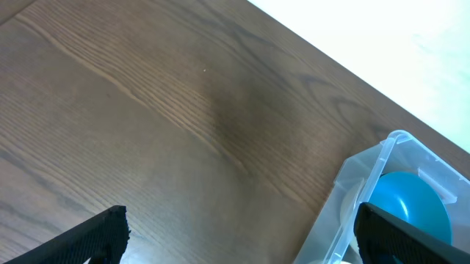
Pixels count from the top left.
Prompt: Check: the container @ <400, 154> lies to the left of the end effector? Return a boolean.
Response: false

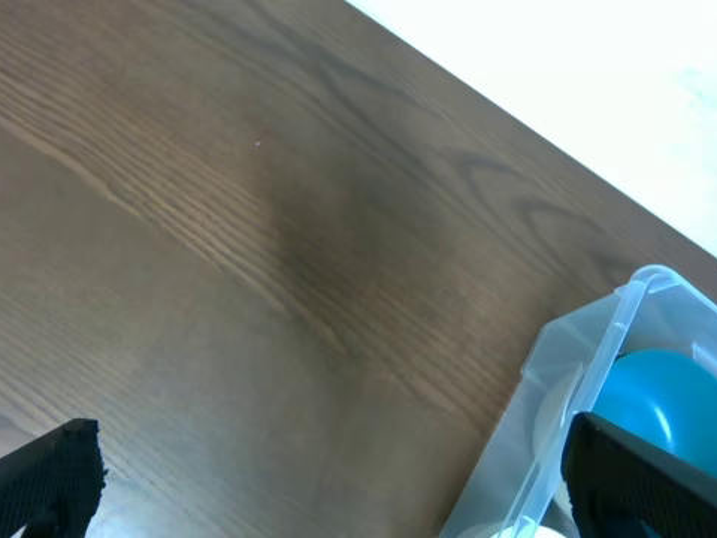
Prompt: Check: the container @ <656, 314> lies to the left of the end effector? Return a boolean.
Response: false

